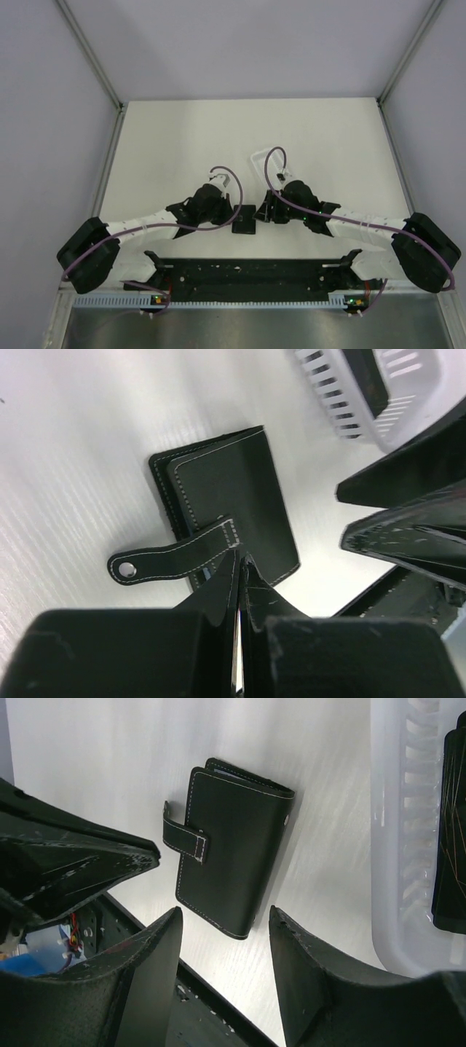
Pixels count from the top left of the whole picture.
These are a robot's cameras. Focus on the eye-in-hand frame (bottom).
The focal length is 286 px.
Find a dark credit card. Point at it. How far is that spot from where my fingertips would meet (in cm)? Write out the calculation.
Where the fingertips would meet: at (225, 913), depth: about 14.9 cm
Dark credit card: at (451, 843), depth: about 11.8 cm
Ahead = object depth - fingertip depth = 11.8 - 14.9 = -3.1 cm
Right of the fingertips: about 9.5 cm
Down from the fingertips: about -3.3 cm
Distance = sqrt(ahead^2 + right^2 + down^2) = sqrt((-3.1)^2 + 9.5^2 + (-3.3)^2) = 10.5 cm
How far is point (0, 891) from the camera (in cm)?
15.0
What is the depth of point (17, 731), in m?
0.465
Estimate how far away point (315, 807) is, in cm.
16.3
